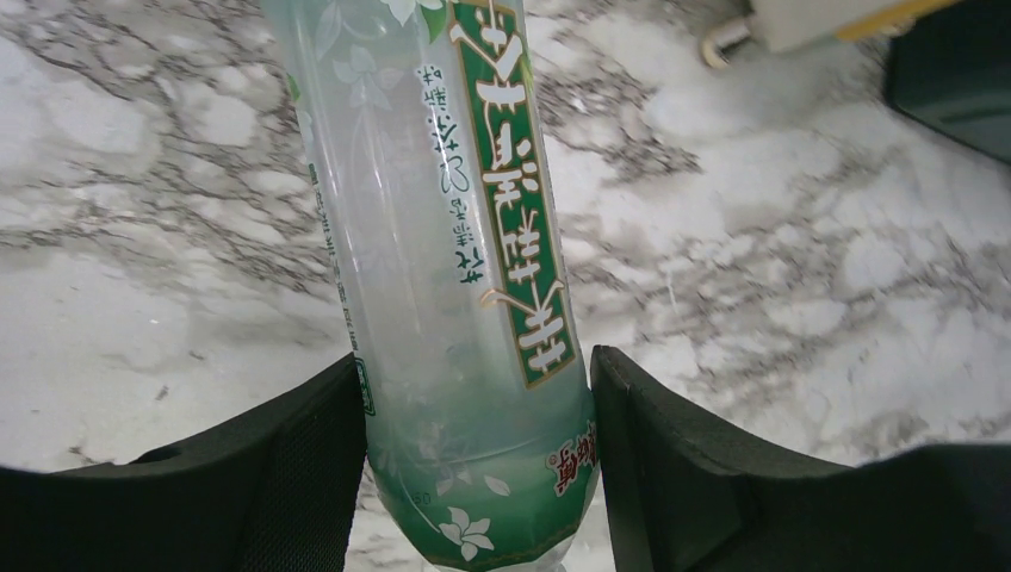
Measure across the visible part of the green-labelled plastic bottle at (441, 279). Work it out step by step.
Actual span ≈ 5.0 cm
Edges: (341, 297), (561, 258)
Apparent span = √((561 − 341)² + (297 − 258)²) = 223 px
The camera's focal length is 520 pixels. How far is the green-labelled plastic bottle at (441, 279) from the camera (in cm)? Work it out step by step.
Distance from the camera = focal length × actual span / apparent span = 520 × 5.0 / 223 = 11.7 cm
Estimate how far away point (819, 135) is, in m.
0.353
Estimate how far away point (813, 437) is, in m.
0.367
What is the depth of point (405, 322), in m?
0.108
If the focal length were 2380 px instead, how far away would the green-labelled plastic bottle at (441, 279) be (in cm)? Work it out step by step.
Distance from the camera = focal length × actual span / apparent span = 2380 × 5.0 / 223 = 53.4 cm
